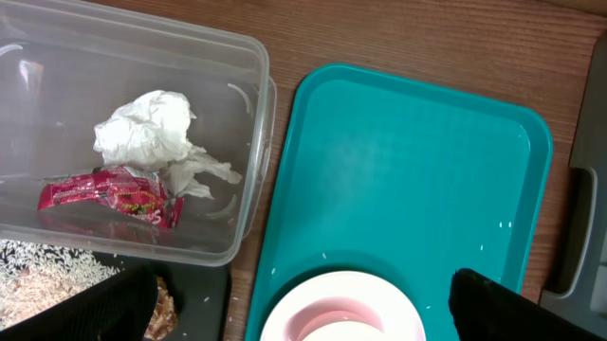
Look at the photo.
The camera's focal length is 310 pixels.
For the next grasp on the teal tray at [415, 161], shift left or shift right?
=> Right
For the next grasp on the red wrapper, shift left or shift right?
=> Left
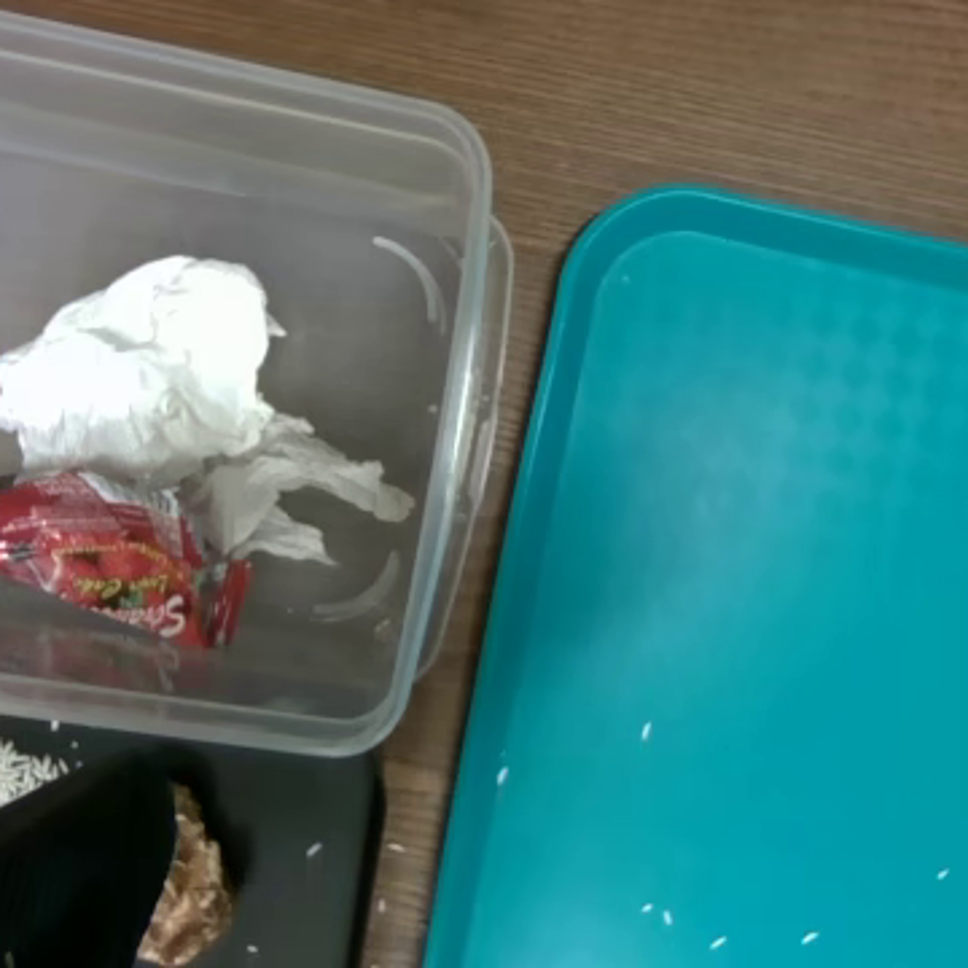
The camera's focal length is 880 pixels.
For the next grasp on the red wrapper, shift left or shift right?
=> Left
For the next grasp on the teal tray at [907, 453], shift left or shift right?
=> Right
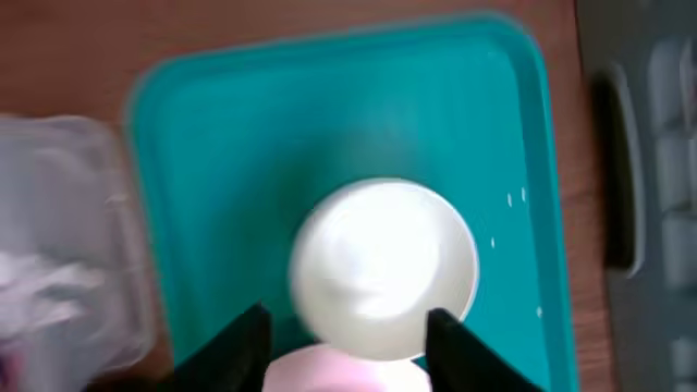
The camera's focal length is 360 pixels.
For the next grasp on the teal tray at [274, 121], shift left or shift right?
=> Left
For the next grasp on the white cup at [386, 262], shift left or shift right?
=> Right
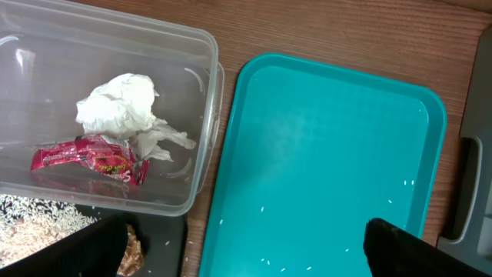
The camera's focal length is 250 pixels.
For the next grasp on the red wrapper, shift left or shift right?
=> Left
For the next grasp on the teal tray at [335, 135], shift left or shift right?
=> Right
